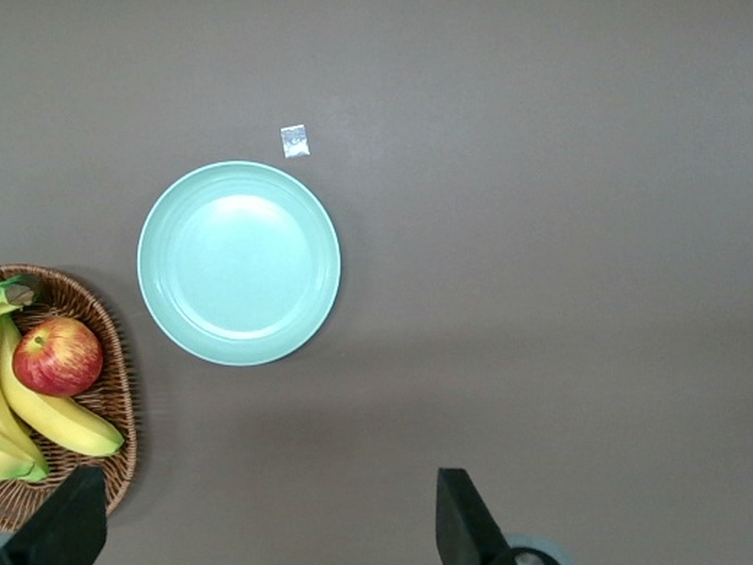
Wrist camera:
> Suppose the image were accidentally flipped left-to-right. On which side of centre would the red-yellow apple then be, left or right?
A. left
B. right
B
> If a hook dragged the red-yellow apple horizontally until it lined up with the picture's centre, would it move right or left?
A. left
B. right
B
